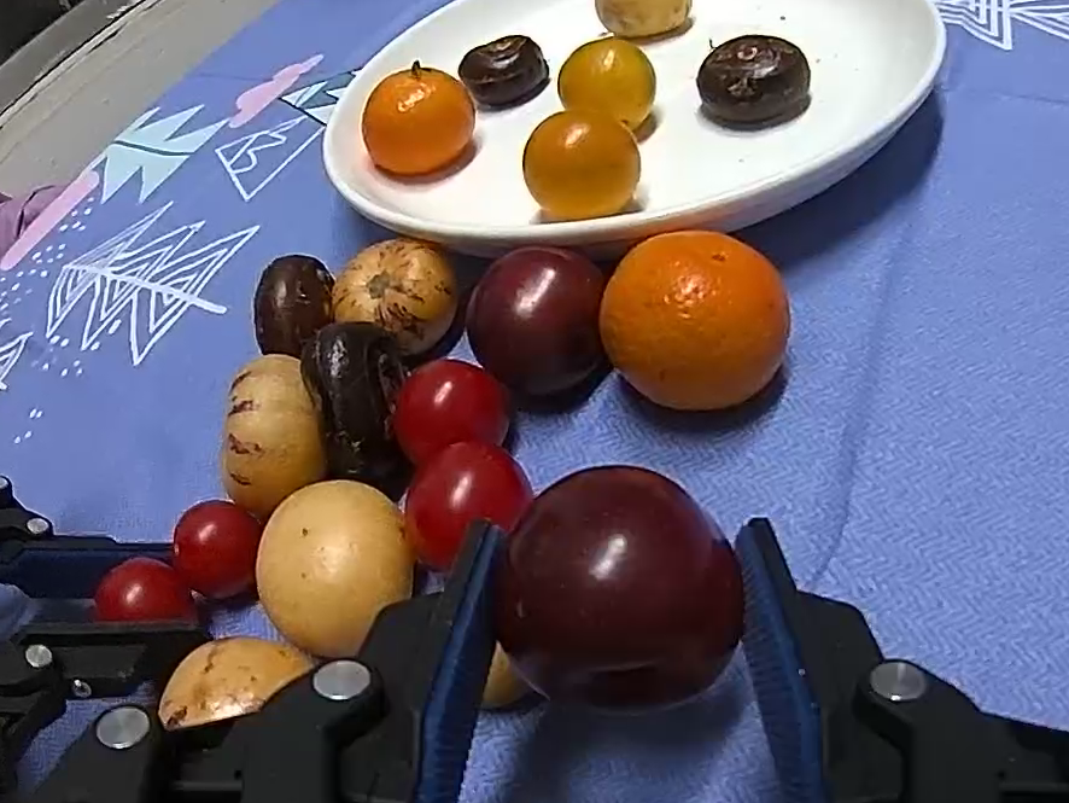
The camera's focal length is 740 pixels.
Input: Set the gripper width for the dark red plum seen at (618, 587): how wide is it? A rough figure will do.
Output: 4 cm
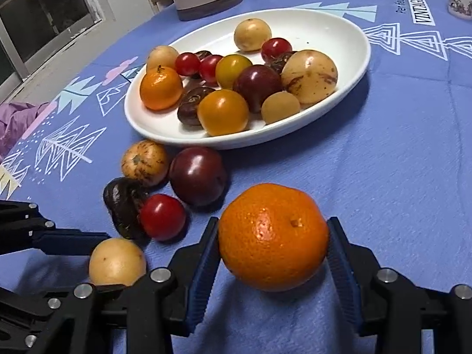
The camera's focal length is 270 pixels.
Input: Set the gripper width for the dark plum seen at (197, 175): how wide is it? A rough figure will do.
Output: 4 cm
